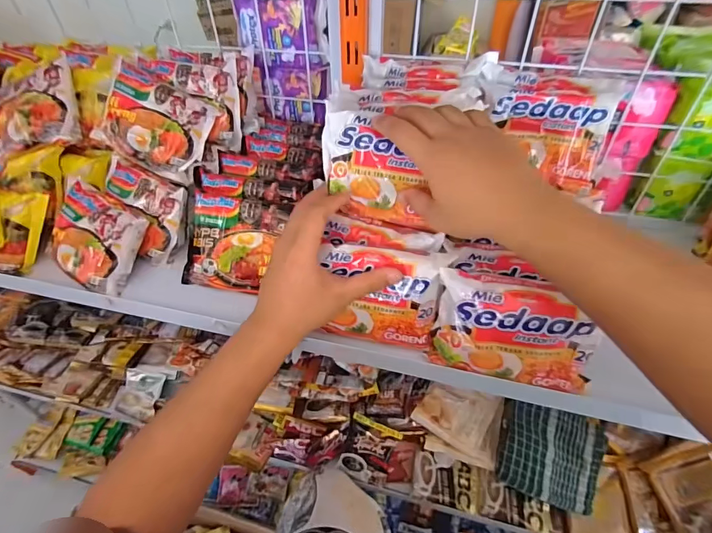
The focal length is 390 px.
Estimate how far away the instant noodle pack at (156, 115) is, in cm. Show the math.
Edge pixels: (106, 99), (206, 143)
True size ~ 13.7 cm
Size in the image = sqrt((206 - 106)**2 + (143 - 99)**2) = 109 px
Depth = focal length * true size / size in the image = 390 * 13.7 / 109 = 49.0 cm
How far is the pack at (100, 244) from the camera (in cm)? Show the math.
Edge pixels: (108, 195), (76, 282)
True size ~ 11.0 cm
Size in the image = sqrt((108 - 76)**2 + (282 - 195)**2) = 93 px
Depth = focal length * true size / size in the image = 390 * 11.0 / 93 = 46.1 cm
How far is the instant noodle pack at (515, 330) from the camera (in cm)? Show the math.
Edge pixels: (437, 309), (599, 343)
True size ~ 14.3 cm
Size in the image = sqrt((599 - 437)**2 + (343 - 309)**2) = 166 px
Depth = focal length * true size / size in the image = 390 * 14.3 / 166 = 33.6 cm
